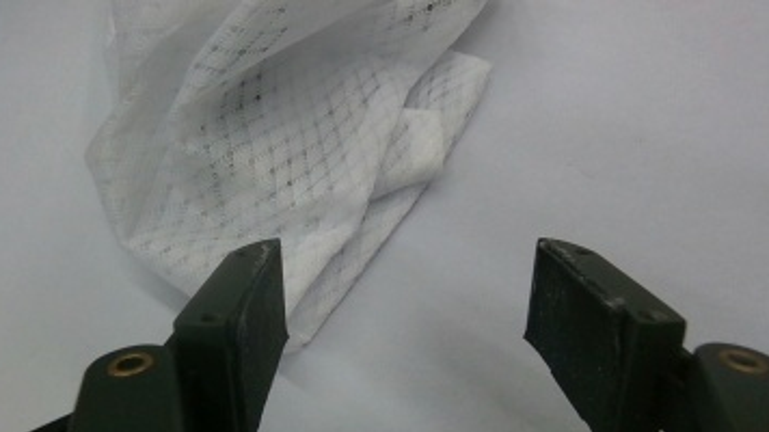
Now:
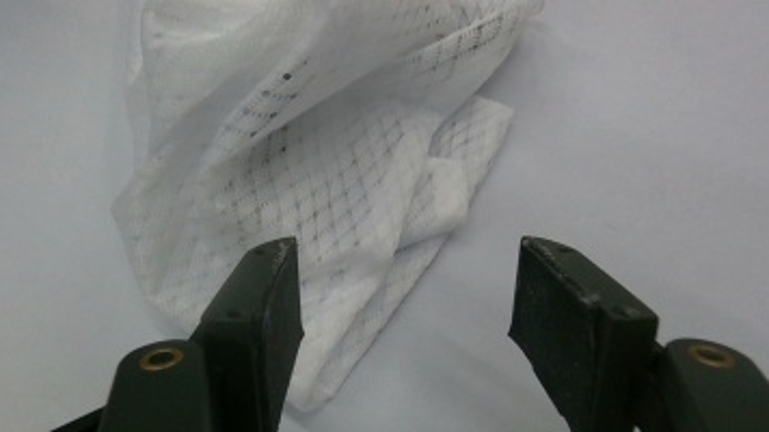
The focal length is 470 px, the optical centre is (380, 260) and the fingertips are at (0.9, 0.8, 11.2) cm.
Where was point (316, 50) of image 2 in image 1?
out of view
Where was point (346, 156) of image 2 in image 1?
[322, 107]
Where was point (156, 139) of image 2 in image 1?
[126, 78]
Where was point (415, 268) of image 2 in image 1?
[392, 217]
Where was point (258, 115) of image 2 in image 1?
[226, 51]
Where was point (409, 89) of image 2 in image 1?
[385, 41]
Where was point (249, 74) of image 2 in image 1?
[217, 11]
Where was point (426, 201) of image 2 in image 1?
[402, 151]
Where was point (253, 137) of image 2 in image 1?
[223, 75]
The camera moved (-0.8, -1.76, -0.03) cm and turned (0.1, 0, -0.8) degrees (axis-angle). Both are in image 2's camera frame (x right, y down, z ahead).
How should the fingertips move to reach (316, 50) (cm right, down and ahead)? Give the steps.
Same point in image 1: out of view, so can't triangulate
Depth by eye ≈ 13.3 cm
Right of the camera = (x - centre x) × depth / focal length = (316 - 380) × 13.3 / 470 = -1.8 cm
Down from the camera = (y - centre y) × depth / focal length = (50 - 260) × 13.3 / 470 = -5.9 cm
From the fingertips = (right, down, depth) - fingertips = (-1.8, -5.9, 13.3) - (0.9, 0.8, 11.2) = (-2.7, -6.7, 2.1) cm
Would the fingertips close on that exact spot? no
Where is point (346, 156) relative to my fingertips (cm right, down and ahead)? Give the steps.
Same point in image 1: (322, 107)
Lens distortion: small
Without the rotation = (322, 107) rotated by (-0.1, 0, 0.8) degrees = (324, 107)
Parallax in y = 107 - 156 = -49 px
Pixels from centre = 107 - 260 = -153 px
Depth = (focal length × move down - pixels from centre × move ahead) / parallax = (470 × (-1.76) - (-153) × (-0.03)) / (-49) = (-827.2 - 4.59) / (-49) = -831.79 / (-49) = 17.0 cm
Right of the camera = (x - centre x) × depth / focal length = (346 - 380) × 17.0 / 470 = -1.2 cm
Down from the camera = (y - centre y) × depth / focal length = (156 - 260) × 17.0 / 470 = -3.8 cm
From the fingertips = (right, down, depth) - fingertips = (-1.2, -3.8, 17.0) - (0.9, 0.8, 11.2) = (-2.1, -4.6, 5.8) cm
Would the fingertips close on that exact spot? no
